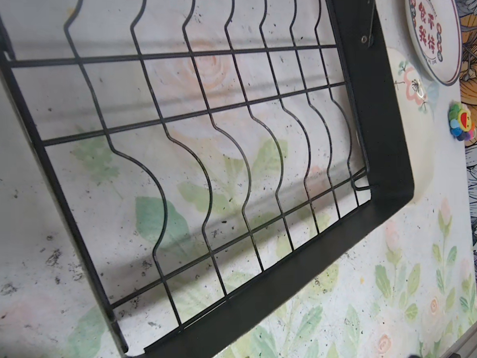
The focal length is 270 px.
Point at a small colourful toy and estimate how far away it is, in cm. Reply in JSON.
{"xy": [459, 116], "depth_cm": 51.4}
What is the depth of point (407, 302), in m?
0.400
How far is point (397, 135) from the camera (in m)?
0.273
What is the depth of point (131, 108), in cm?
18.1
